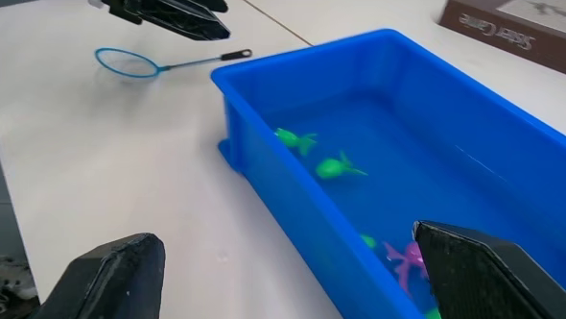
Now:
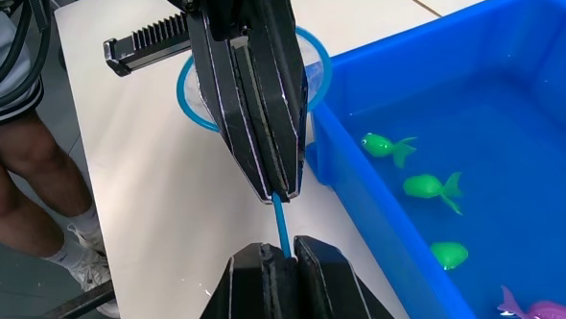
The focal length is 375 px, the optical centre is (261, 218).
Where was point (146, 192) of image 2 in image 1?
[67, 181]
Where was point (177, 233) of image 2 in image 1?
[102, 216]
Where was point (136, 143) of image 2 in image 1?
[56, 138]
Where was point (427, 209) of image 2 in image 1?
[330, 186]
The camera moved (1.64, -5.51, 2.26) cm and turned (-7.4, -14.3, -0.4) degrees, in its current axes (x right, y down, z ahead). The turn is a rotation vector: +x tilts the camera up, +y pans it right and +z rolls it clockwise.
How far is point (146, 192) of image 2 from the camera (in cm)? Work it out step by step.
Match in image 1: (67, 181)
Lens distortion: small
Without the rotation = (67, 181) rotated by (7.4, 14.3, 0.4) degrees = (172, 136)
Shift in y = 136 - 192 = -56 px
Pixels from centre = 136 - 218 = -82 px
Depth = (focal length · move down - pixels from centre · move ahead) / shift = (375 · (-5.51) - (-82) · 2.26) / (-56) = (-2066.25 - (-185.32)) / (-56) = -1880.93 / (-56) = 33.6 cm
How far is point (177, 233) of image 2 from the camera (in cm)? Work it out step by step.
Match in image 1: (102, 216)
Lens distortion: small
Without the rotation = (102, 216) rotated by (7.4, 14.3, 0.4) degrees = (203, 168)
Shift in y = 168 - 233 = -65 px
Pixels from centre = 168 - 218 = -50 px
Depth = (focal length · move down - pixels from centre · move ahead) / shift = (375 · (-5.51) - (-50) · 2.26) / (-65) = (-2066.25 - (-113)) / (-65) = -1953.25 / (-65) = 30.1 cm
